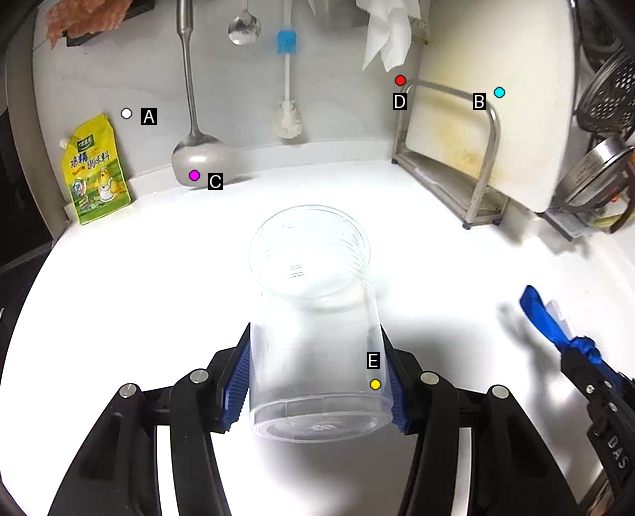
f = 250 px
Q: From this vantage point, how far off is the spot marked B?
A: 0.189 m
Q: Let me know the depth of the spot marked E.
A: 0.082 m
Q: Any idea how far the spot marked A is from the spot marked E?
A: 0.470 m
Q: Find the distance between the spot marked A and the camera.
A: 0.266 m
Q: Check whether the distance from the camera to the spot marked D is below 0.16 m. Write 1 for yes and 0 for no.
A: 0
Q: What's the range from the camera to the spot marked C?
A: 0.325 m
